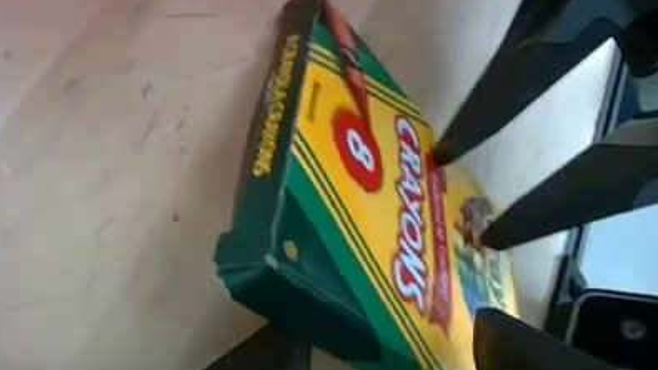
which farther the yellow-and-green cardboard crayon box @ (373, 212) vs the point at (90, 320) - the yellow-and-green cardboard crayon box @ (373, 212)
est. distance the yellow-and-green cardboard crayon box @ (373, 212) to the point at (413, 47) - 0.06 metres
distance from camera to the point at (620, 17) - 0.15 metres
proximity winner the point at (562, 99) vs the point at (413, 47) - the point at (413, 47)
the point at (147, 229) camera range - 0.09 metres
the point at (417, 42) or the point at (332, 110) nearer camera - the point at (332, 110)
